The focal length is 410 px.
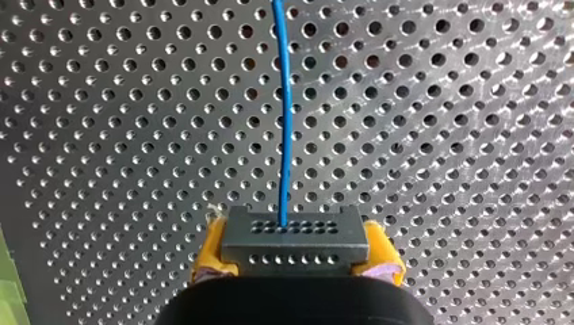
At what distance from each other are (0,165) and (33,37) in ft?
0.37

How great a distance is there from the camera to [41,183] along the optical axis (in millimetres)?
325

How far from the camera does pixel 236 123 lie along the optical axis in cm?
28.7

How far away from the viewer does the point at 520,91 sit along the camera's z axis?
0.26m

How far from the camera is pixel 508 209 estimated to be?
0.987 ft

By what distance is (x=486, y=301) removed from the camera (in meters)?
0.34

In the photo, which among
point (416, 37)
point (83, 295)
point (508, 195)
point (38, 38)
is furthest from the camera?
point (83, 295)

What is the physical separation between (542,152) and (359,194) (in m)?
0.13

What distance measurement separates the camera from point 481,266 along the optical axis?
326 millimetres

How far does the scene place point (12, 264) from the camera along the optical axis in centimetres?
36.6

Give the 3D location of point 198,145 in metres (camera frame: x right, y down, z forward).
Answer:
(-0.066, -0.021, 0.300)

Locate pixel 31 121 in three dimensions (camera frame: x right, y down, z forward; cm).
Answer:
(-18.8, -3.9, 30.0)

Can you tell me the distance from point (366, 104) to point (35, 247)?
30.4 centimetres

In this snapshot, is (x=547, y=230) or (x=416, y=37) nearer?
(x=416, y=37)

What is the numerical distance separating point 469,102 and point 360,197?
100 millimetres

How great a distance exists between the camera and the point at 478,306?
34.5 centimetres

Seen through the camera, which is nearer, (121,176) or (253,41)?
(253,41)
